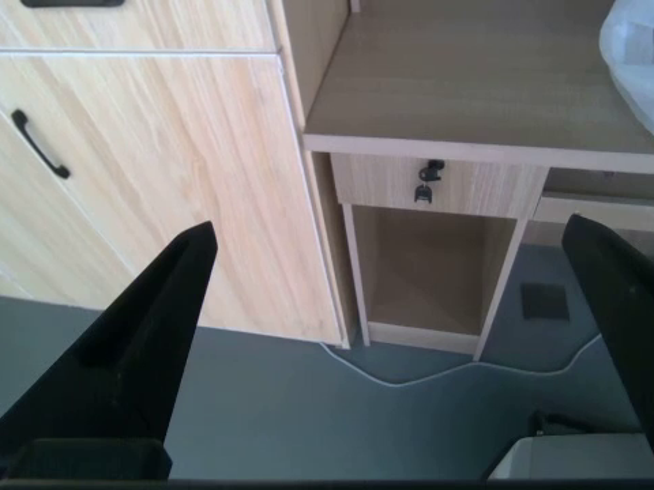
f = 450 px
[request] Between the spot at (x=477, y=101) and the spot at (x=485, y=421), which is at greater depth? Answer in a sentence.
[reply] Of the spot at (x=477, y=101) and the spot at (x=485, y=421), the one with the larger depth is the spot at (x=485, y=421).
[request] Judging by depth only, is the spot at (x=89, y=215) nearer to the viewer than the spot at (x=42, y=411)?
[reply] No.
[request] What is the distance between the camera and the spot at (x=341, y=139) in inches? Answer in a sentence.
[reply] From the viewpoint of this photo, the spot at (x=341, y=139) is 22.2 inches away.
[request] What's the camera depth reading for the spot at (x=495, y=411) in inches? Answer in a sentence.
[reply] The spot at (x=495, y=411) is at a depth of 39.3 inches.
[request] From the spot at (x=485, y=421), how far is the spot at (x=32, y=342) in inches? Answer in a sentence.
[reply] The segment joining the spot at (x=485, y=421) and the spot at (x=32, y=342) has a length of 48.5 inches.
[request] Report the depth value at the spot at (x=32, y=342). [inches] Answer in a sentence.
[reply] The camera's distance to the spot at (x=32, y=342) comes out to 50.5 inches.
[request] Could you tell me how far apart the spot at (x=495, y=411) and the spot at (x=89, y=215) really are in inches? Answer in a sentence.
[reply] The spot at (x=89, y=215) lies at a distance from the spot at (x=495, y=411) of about 37.2 inches.
